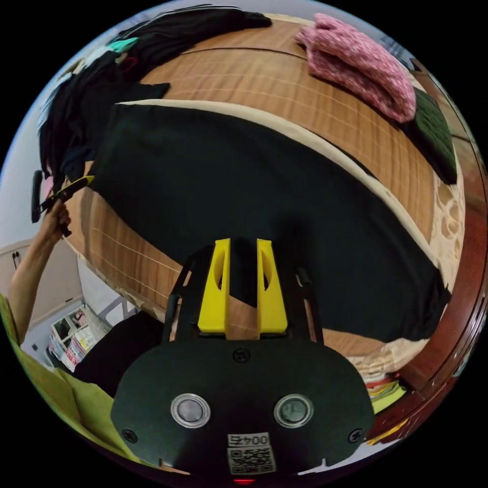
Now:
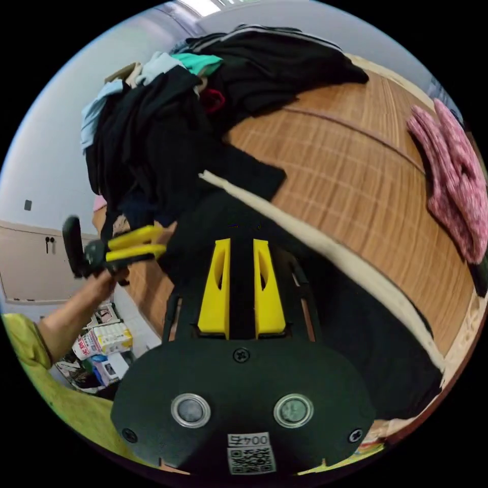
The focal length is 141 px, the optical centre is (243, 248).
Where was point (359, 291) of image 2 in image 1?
[224, 119]
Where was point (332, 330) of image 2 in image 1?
[210, 162]
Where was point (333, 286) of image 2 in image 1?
[199, 124]
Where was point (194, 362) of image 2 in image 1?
on the gripper
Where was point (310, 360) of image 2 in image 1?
on the gripper
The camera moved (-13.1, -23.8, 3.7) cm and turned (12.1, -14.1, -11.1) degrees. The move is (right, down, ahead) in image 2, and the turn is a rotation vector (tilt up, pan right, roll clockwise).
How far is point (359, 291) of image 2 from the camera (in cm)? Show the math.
Same point in image 1: (224, 119)
Lens distortion: too large to triangulate
Estimated depth ≈ 17.5 cm
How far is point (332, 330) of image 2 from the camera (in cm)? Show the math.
Same point in image 1: (210, 162)
Lens distortion: too large to triangulate
Estimated depth ≈ 19.3 cm
